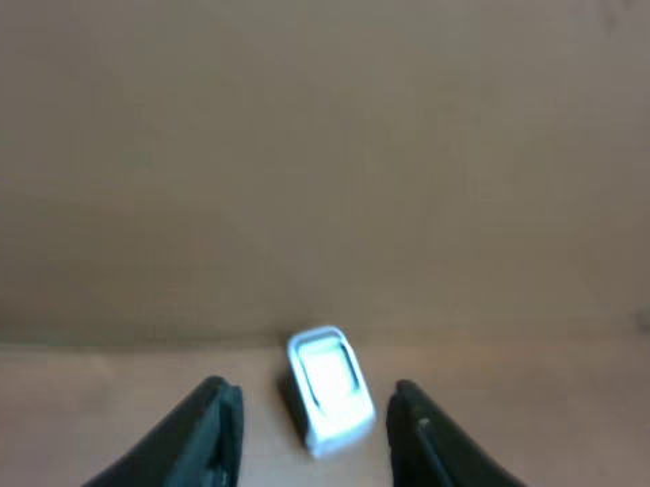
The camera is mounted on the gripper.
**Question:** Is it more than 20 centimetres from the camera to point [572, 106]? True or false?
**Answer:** True.

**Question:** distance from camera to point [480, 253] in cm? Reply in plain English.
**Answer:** The camera is 64.2 centimetres from point [480, 253].

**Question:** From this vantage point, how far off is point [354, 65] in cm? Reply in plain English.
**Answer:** 38.6 centimetres or so.

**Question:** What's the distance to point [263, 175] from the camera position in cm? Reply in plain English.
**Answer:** I'd estimate 45.4 centimetres.

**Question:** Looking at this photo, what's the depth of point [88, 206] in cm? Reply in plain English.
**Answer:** 43.2 centimetres, roughly.

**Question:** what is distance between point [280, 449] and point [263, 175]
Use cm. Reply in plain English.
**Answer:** Roughly 34.1 centimetres in a straight line.

